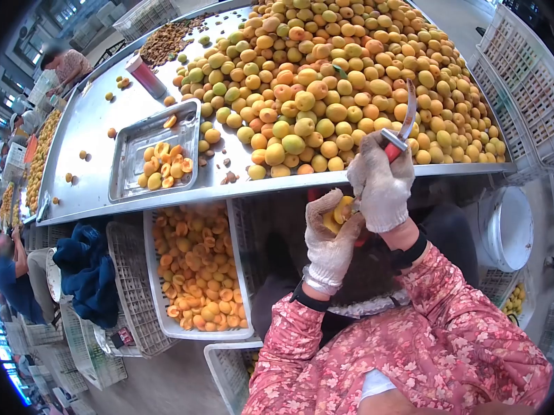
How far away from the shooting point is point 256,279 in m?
0.697

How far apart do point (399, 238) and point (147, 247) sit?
724 millimetres

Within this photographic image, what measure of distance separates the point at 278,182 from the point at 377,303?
1.590 feet

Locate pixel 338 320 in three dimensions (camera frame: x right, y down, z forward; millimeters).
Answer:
(149, 279, 454)

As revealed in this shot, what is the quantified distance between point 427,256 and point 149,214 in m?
0.809

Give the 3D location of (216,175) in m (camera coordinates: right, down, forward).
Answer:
(-0.151, -0.080, 0.511)

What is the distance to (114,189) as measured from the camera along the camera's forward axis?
0.527 m

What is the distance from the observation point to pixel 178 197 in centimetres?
44.1

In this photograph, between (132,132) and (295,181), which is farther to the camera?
(132,132)

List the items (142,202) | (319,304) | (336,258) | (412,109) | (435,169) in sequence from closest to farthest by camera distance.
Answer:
(412,109) < (336,258) < (319,304) < (435,169) < (142,202)

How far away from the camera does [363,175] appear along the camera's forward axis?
0.761 feet

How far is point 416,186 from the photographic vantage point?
0.777 m

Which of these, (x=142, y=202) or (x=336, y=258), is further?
(x=142, y=202)

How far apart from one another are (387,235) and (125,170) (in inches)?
28.06

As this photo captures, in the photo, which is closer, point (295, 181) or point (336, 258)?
point (336, 258)

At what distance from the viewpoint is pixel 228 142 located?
1.786 ft

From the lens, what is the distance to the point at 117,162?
1.766 feet

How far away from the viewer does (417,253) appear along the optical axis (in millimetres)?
237

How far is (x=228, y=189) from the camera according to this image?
1.410ft

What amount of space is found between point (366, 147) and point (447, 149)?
15.21 inches

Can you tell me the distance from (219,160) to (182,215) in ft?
0.935

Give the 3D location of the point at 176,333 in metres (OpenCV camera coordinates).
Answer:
(-0.334, 0.411, 0.547)

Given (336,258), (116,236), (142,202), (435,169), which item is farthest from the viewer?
(116,236)
